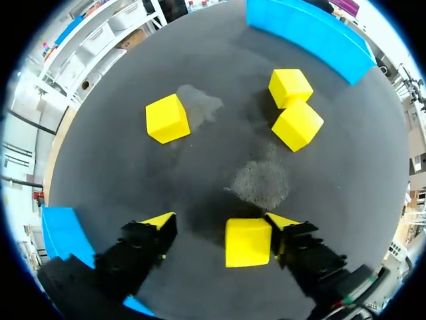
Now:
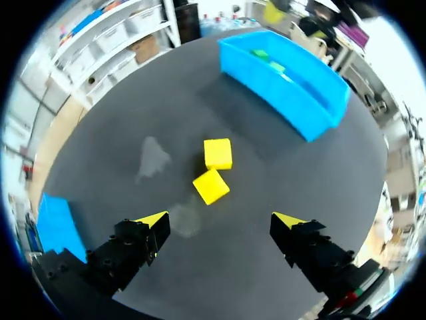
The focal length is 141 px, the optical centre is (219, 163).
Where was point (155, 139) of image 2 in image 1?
[193, 86]
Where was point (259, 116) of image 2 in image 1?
[304, 60]
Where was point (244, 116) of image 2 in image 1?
[291, 59]
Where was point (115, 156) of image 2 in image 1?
[133, 121]
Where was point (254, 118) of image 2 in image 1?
[301, 61]
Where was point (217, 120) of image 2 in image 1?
[266, 61]
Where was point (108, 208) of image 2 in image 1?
[130, 197]
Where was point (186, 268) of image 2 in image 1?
[271, 255]
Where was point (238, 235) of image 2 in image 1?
[328, 187]
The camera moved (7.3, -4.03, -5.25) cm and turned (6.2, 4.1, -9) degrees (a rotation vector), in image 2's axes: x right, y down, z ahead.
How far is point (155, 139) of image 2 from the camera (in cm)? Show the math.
In image 1: (193, 86)
Lens distortion: too large to triangulate
Estimated depth ≈ 20.1 cm
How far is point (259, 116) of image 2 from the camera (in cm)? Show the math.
In image 1: (304, 60)
Lens distortion: too large to triangulate
Estimated depth ≈ 21.5 cm
